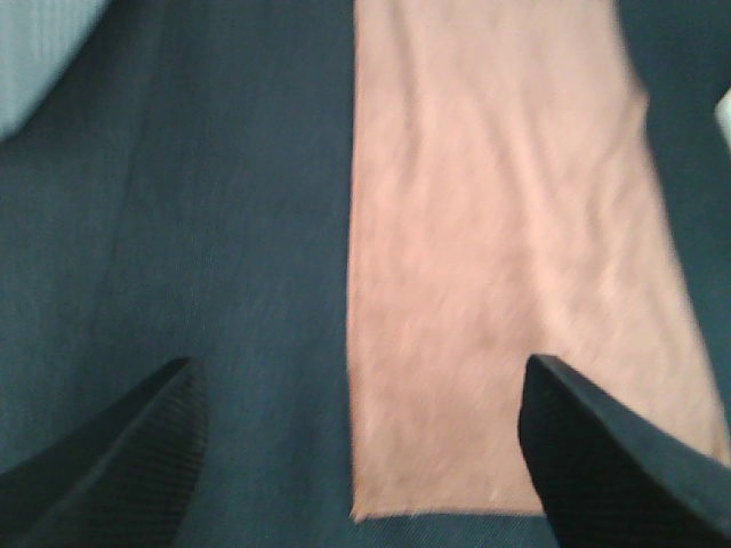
Depth to pixel (256, 314), please. Measure in cm. Number only. Answer: 30.9
How much distance separates the camera from pixel (19, 321)? Measure in cm. Number only. Answer: 25.7
How far is pixel (603, 529) from pixel (190, 112)? Measure in cm. Number only. Answer: 31.2
When you look at this photo, can you tell me which of the two, pixel (623, 50) or pixel (284, 139), is positioned farther away from the camera that took it? Answer: pixel (623, 50)
How much is the distance from pixel (256, 314) to pixel (284, 139)? Measure in cm. Number only. Answer: 11.8
Find the depth of pixel (190, 112). Measure in cm. Number only. Answer: 33.7
